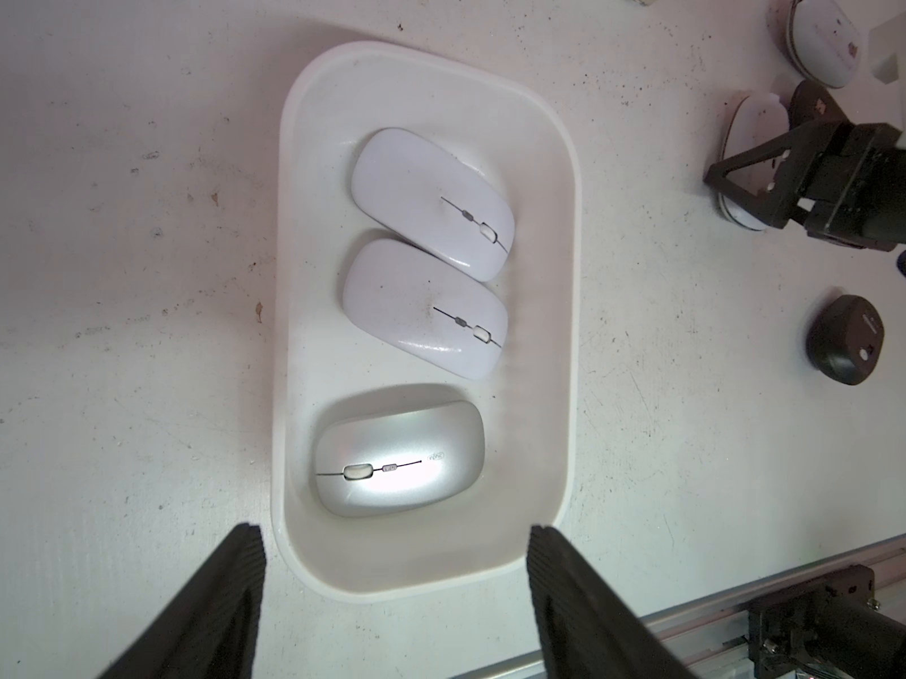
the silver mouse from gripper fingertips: 128 mm.
